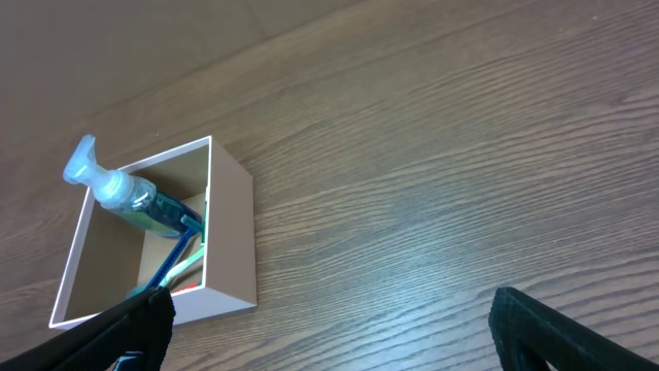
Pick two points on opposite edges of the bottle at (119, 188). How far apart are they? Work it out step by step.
Real size: about 15.4 cm
Opposite edges: (73, 154), (181, 233)
Apparent size = sqrt((181 - 73)^2 + (233 - 154)^2) = 134 px
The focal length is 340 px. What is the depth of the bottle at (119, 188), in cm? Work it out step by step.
Depth = focal length * real size / apparent size = 340 * 15.4 / 134 = 39.1 cm
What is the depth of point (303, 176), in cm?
46.4
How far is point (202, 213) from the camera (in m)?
0.486
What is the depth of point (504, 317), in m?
0.087
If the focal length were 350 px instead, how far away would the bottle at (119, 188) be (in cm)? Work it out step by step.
Depth = focal length * real size / apparent size = 350 * 15.4 / 134 = 40.2 cm
